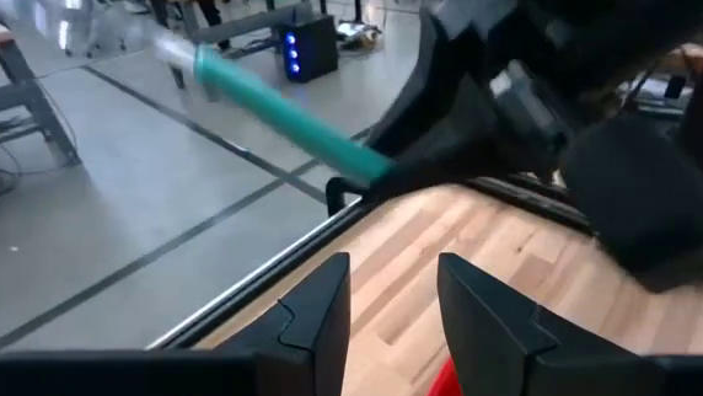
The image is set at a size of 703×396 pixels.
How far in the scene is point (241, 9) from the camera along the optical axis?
3459mm

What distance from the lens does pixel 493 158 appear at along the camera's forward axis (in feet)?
0.530

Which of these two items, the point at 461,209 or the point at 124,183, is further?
the point at 124,183

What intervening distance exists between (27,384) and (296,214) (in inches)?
79.25

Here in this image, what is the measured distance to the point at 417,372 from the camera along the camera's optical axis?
0.430 m

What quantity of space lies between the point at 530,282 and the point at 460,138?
1.459 feet

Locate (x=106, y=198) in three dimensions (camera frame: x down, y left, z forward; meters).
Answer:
(0.004, 1.383, 2.269)

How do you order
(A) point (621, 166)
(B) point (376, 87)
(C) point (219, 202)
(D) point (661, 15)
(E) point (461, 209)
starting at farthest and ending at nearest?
(B) point (376, 87) > (C) point (219, 202) > (E) point (461, 209) > (D) point (661, 15) > (A) point (621, 166)

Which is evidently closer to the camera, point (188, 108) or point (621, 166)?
point (621, 166)

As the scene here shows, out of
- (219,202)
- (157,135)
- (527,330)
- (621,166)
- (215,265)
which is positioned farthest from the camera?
(157,135)

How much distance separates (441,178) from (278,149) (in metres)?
2.473

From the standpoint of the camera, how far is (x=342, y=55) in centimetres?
403.5

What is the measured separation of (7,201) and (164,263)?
1247 millimetres

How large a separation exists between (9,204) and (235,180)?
1.271 metres

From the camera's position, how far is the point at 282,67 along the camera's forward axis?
3779 mm

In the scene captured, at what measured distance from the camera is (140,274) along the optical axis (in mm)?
1770

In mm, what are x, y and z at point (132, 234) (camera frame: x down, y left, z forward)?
(182, 1094, 2003)

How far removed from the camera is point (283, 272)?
0.557 meters

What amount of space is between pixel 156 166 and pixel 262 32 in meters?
1.816

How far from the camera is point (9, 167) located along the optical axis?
2.507 meters

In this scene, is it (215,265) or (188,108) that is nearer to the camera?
(215,265)

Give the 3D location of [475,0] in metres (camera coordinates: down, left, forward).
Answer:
(-0.078, -0.049, 0.157)

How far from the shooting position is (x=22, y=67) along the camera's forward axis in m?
2.316
